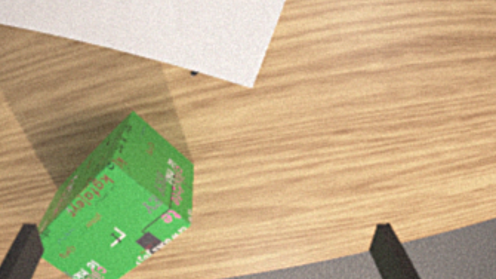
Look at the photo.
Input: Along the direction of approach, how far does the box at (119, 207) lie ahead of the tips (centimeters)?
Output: Close to 14.0 cm.
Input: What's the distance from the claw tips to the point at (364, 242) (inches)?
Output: 14.3 in in a straight line.
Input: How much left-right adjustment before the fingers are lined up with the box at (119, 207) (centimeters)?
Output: Looks like 6.4 cm to the left.
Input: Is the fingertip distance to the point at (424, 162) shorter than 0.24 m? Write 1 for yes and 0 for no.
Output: 0
